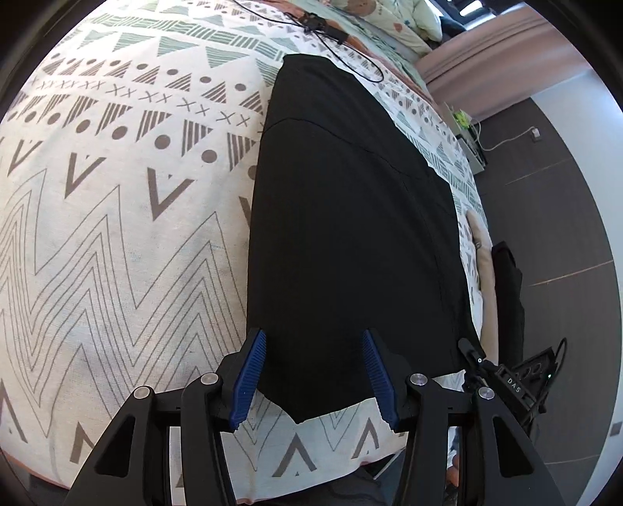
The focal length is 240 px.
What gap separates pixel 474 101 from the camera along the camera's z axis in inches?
42.79

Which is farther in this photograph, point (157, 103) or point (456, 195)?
point (456, 195)

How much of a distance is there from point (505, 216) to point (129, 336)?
1.826 m

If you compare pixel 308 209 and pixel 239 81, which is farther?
pixel 239 81

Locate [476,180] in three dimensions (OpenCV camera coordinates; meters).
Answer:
(1.226, -0.670, 1.397)

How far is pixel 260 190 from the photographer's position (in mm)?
166

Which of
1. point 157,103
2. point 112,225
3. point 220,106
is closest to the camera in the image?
point 112,225

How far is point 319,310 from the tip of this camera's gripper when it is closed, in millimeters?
23

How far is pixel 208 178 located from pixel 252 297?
104 mm

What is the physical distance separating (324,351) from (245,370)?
70 millimetres

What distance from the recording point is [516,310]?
36.2 cm

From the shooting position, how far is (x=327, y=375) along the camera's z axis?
0.143 meters

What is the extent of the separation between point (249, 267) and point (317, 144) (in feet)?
0.394

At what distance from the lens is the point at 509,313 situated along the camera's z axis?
0.372 metres

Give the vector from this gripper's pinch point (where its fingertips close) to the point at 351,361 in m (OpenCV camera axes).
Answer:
(0.027, 0.028, 0.023)

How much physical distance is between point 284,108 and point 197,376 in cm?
23.6

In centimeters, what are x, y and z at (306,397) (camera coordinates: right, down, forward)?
(-0.4, 8.1, 13.6)

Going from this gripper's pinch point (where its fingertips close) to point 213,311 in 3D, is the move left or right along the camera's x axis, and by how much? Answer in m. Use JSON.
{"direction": "left", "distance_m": 0.066}

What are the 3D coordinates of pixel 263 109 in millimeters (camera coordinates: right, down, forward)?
(-55, -179, 221)

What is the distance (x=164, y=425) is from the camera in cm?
6.1

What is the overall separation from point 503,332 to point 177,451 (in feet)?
1.829

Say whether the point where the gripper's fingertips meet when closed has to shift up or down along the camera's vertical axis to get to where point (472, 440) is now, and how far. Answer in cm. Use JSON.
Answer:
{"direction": "down", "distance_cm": 2.1}

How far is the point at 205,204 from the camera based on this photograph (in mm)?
163

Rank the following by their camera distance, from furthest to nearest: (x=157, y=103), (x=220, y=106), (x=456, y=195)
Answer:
1. (x=456, y=195)
2. (x=220, y=106)
3. (x=157, y=103)

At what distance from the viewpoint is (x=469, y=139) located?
115.8 cm

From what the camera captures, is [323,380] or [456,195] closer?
[323,380]

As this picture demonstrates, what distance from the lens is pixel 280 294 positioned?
0.475 feet
